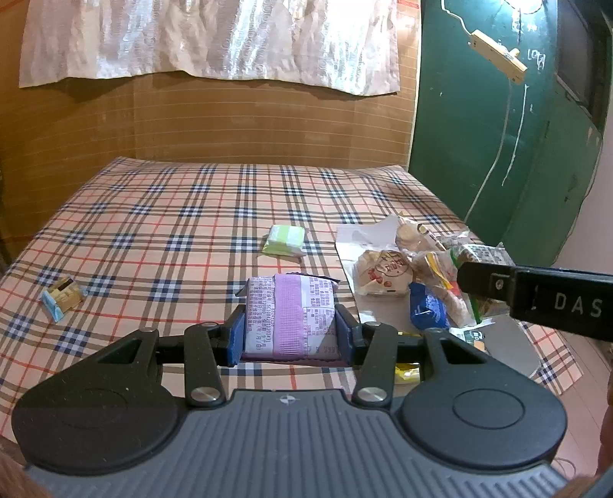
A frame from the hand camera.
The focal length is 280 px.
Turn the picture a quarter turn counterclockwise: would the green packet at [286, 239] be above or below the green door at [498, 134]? Below
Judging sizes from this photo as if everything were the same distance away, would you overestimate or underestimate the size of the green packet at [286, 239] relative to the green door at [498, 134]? Overestimate
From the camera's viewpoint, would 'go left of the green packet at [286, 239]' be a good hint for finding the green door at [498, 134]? No
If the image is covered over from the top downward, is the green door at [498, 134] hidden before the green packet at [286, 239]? Yes
